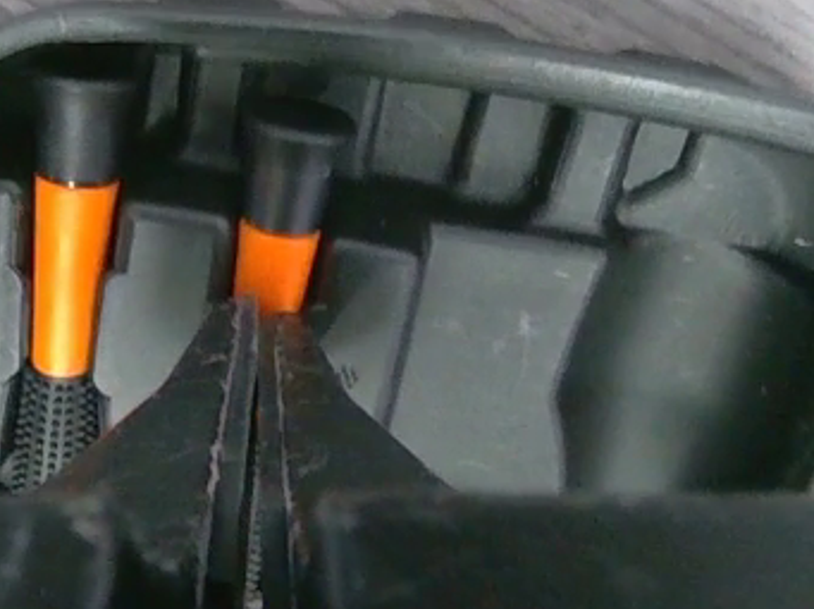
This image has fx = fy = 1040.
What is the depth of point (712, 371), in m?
0.159
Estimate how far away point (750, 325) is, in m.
0.156
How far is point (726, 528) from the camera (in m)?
0.034
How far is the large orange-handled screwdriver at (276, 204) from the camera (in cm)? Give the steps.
Physical span ≈ 2.8 cm
Opposite edges: (250, 295), (307, 100)
Apparent span = sqrt((307 - 250)^2 + (295 - 100)^2) = 203 px
Distance from the camera = focal length * physical span / apparent span = 1040 * 2.8 / 203 = 14.3 cm
